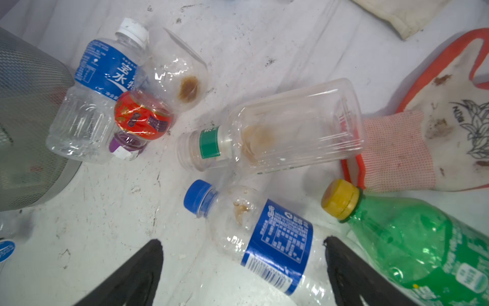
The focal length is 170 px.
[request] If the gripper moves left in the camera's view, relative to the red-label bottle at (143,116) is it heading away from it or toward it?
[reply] toward it
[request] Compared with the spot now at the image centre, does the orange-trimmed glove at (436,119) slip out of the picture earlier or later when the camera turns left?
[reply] earlier
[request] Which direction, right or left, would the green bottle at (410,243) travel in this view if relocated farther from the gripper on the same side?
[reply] right
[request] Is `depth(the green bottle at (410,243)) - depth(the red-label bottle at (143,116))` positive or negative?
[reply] negative
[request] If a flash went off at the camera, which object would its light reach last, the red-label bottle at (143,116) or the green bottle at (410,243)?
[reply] the red-label bottle
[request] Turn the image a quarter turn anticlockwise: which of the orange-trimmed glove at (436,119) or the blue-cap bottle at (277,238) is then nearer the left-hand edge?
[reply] the orange-trimmed glove
